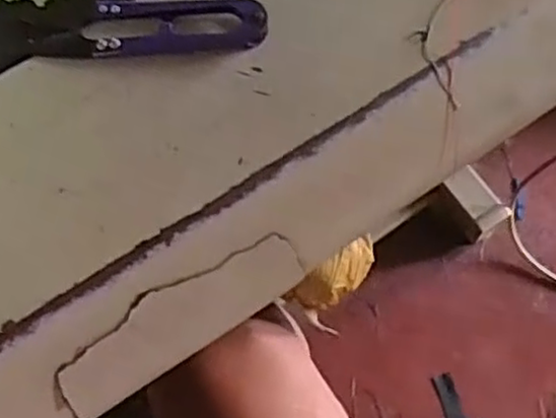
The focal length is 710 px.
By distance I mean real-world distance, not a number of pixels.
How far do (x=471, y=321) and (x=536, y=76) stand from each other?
2.556ft

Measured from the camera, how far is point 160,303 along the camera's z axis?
0.260 m

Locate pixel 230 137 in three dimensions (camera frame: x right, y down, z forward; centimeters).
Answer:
(-1.8, -2.7, 26.8)

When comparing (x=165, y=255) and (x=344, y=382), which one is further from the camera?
(x=344, y=382)

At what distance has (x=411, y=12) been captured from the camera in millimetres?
289

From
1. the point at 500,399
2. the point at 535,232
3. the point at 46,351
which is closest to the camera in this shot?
the point at 46,351

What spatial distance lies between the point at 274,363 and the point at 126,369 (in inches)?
7.07

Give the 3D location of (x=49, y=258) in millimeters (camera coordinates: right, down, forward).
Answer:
(-82, 18, 252)

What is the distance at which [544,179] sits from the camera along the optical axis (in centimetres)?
113.5

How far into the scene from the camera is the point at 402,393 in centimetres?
99.2

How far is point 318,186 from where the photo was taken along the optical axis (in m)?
0.272

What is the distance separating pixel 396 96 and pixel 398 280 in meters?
0.786

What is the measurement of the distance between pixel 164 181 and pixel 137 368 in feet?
0.233

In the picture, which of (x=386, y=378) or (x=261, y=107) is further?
(x=386, y=378)

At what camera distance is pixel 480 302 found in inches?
40.76

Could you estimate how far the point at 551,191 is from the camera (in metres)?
1.129

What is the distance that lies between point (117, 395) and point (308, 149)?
4.60 inches

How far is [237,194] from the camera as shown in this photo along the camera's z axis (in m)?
0.262

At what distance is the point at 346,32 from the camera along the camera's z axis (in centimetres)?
28.6

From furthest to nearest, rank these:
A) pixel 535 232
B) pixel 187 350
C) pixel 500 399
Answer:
1. pixel 535 232
2. pixel 500 399
3. pixel 187 350

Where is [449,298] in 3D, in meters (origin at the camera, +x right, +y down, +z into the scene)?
(0.247, 0.129, 1.036)

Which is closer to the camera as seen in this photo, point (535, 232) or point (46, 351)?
point (46, 351)

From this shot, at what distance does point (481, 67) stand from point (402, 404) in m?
0.778
